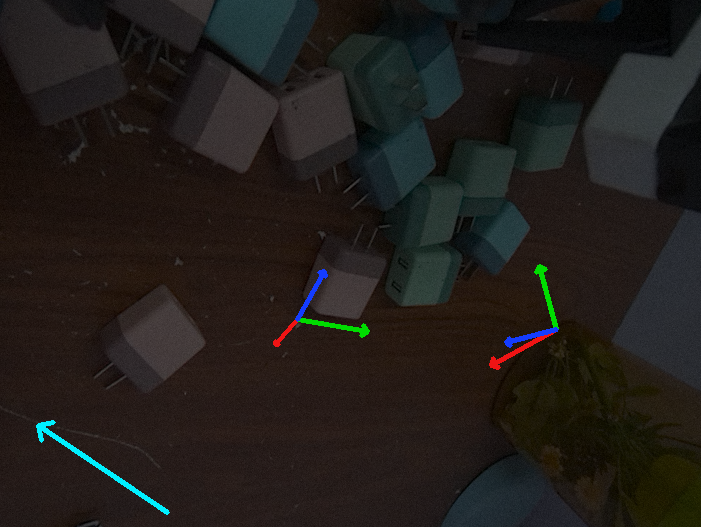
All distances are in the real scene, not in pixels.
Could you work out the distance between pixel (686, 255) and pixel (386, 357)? around 0.419 meters
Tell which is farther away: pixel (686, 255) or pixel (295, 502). pixel (686, 255)
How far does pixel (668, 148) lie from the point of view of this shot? around 0.144 meters
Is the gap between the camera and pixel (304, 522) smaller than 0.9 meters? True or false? true
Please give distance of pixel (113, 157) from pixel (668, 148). around 0.238 meters
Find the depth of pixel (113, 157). around 0.247 meters
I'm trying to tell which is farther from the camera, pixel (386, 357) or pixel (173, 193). pixel (386, 357)
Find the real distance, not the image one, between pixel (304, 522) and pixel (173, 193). around 0.385 meters
